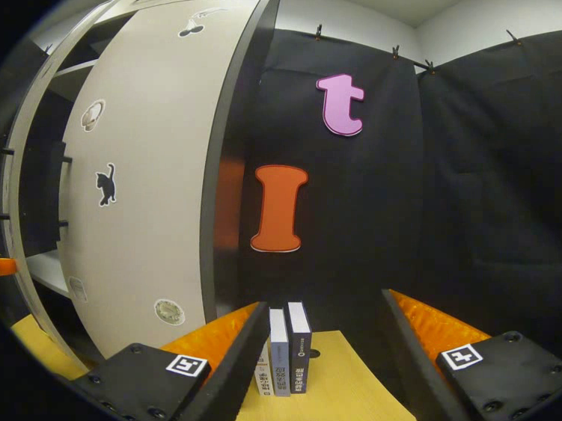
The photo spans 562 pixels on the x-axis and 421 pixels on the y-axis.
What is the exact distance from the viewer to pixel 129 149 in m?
0.256

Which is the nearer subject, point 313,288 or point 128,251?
point 128,251

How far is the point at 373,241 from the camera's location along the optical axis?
2.671 ft

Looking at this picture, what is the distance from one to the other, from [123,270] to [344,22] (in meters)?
1.381

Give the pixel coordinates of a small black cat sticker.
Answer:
(105, 185)

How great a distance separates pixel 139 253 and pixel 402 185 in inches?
33.74

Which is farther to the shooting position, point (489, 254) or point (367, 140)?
point (367, 140)

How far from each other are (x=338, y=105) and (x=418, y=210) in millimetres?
557

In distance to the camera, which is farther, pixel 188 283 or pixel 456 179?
pixel 456 179

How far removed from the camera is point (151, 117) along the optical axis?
256mm

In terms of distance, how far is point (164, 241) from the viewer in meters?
0.273

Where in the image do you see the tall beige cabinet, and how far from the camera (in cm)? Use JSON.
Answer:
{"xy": [135, 193], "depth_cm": 26.3}

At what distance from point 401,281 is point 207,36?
1.033 meters

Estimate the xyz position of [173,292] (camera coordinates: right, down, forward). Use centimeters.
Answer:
(-14.7, 12.4, 28.0)

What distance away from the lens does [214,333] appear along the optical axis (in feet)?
0.352

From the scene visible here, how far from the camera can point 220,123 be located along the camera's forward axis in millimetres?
277

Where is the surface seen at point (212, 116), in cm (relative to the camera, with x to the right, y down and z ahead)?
(-8.9, -13.1, 27.0)

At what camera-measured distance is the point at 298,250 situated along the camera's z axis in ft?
2.607

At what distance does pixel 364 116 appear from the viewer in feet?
2.599
